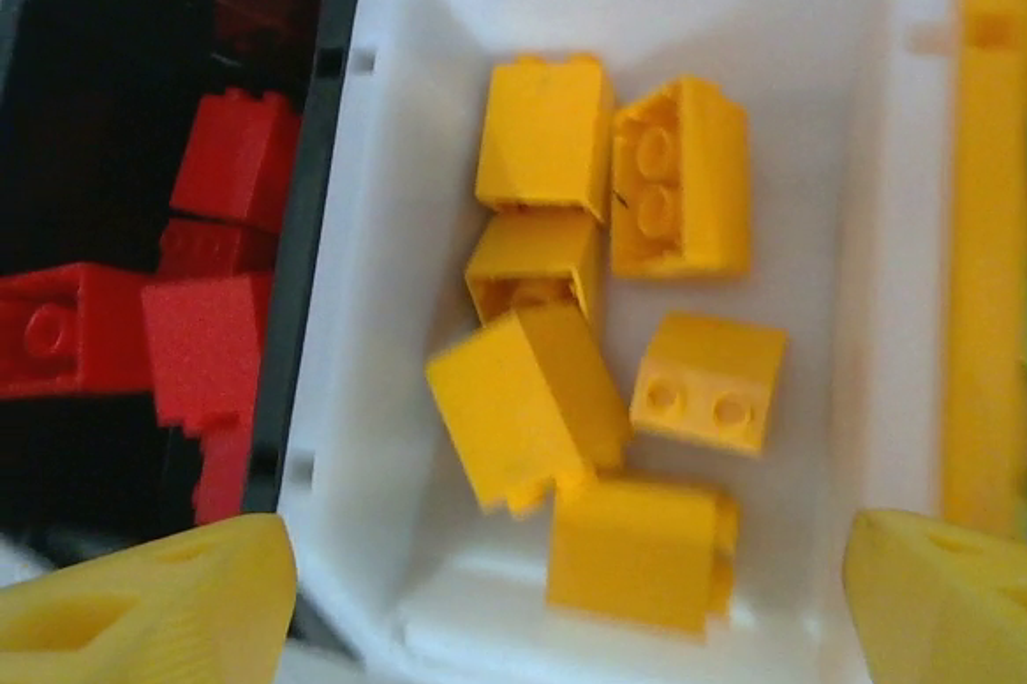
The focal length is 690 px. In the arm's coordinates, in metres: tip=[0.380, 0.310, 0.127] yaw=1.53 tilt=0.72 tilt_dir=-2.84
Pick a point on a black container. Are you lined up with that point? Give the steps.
Black container: at (325, 118)
Where the gripper would land if lowered vertically: (656, 502)
Gap right in the picture ≈ -0.063 m
Gap up in the picture ≈ 0.084 m
Picture right, in the arm's axes = (cos(yaw), sin(yaw)) = (cos(1.53), sin(1.53)) = (0.041, 0.999)
Picture up, in the arm's axes = (-sin(yaw), cos(yaw)) = (-0.999, 0.041)
Move = gap right * picture right + gap up * picture up = -0.063 * (0.041, 0.999) + 0.084 * (-0.999, 0.041) = (-0.086, -0.059) m
New position = tip + move = (0.380, 0.310) + (-0.086, -0.059) = (0.294, 0.251) m
Length of the move = sqrt((-0.086)^2 + (-0.059)^2) = 0.104 m
Lined up (within 0.02 m)? 0.104 >= 0.02, so no
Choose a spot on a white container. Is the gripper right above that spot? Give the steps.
White container: at (846, 74)
Where the gripper would land if lowered vertically: (656, 502)
Gap right in the picture ≈ 0.051 m
Gap up in the picture ≈ 0.103 m
Picture right, in the arm's axes = (cos(yaw), sin(yaw)) = (cos(1.53), sin(1.53)) = (0.041, 0.999)
Picture up, in the arm's axes = (-sin(yaw), cos(yaw)) = (-0.999, 0.041)
Move = gap right * picture right + gap up * picture up = 0.051 * (0.041, 0.999) + 0.103 * (-0.999, 0.041) = (-0.101, 0.055) m
New position = tip + move = (0.380, 0.310) + (-0.101, 0.055) = (0.279, 0.365) m
Length of the move = sqrt((-0.101)^2 + 0.055^2) = 0.115 m
Lined up (within 0.02 m)? 0.115 >= 0.02, so no
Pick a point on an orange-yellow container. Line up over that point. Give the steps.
Orange-yellow container: at (987, 215)
Where the gripper would land if lowered vertically: (656, 502)
Gap right in the picture ≈ 0.063 m
Gap up in the picture ≈ 0.049 m
Picture right, in the arm's axes = (cos(yaw), sin(yaw)) = (cos(1.53), sin(1.53)) = (0.041, 0.999)
Picture up, in the arm's axes = (-sin(yaw), cos(yaw)) = (-0.999, 0.041)
Move = gap right * picture right + gap up * picture up = 0.063 * (0.041, 0.999) + 0.049 * (-0.999, 0.041) = (-0.046, 0.065) m
New position = tip + move = (0.380, 0.310) + (-0.046, 0.065) = (0.334, 0.375) m
Length of the move = sqrt((-0.046)^2 + 0.065^2) = 0.080 m
Lined up to begin with (within 0.02 m)? 0.080 >= 0.02, so no
